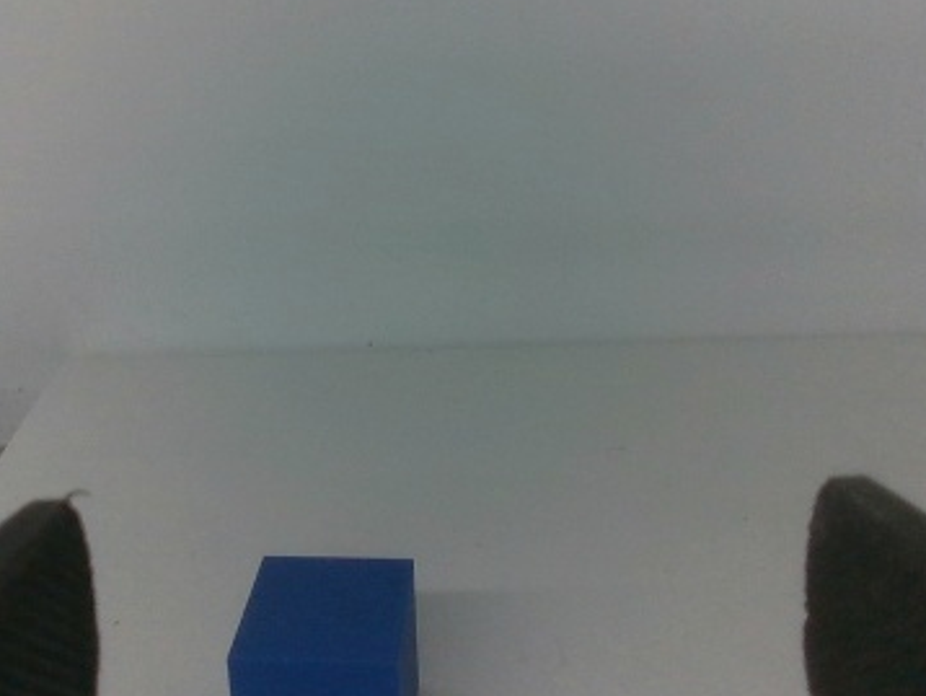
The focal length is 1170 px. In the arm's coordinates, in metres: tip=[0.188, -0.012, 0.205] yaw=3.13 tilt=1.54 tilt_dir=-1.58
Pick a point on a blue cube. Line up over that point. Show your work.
Blue cube: pixel (327, 642)
Going straight down, the gripper lands: below the picture
Offset right in the picture ≈ -0.028 m
Offset up in the picture ≈ 0.172 m
Picture right, in the arm's axes = (cos(yaw), sin(yaw)) = (cos(3.13), sin(3.13)) = (-1.000, 0.012)
Picture up, in the arm's axes = (-sin(yaw), cos(yaw)) = (-0.012, -1.000)
Move = offset right · picture right + offset up · picture up = -0.028 · (-1.000, 0.012) + 0.172 · (-0.012, -1.000) = (0.026, -0.172) m
New position = tip + move = (0.188, -0.012) + (0.026, -0.172) = (0.214, -0.184) m
Length of the move = √(0.026² + (-0.172)²) = 0.174 m
Lined up before moving (within 0.02 m)? 0.174 ≥ 0.02, so no
